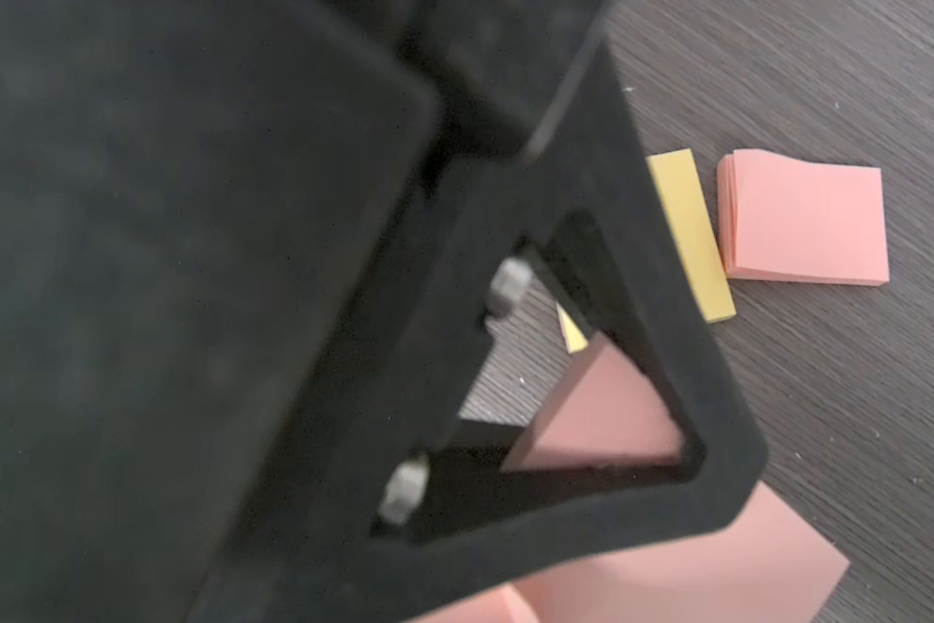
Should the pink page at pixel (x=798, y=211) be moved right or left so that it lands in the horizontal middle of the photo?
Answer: Left.
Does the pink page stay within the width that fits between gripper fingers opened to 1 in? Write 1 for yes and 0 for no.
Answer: 0
